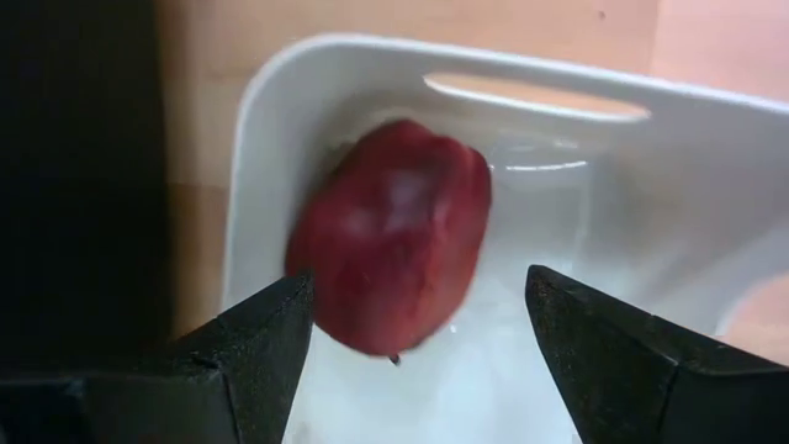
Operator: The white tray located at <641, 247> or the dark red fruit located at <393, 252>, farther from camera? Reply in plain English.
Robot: When the white tray located at <641, 247> and the dark red fruit located at <393, 252> are compared by camera distance, the farther is the white tray.
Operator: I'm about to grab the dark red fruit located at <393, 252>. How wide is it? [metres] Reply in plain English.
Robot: The width across the dark red fruit located at <393, 252> works out to 0.07m.
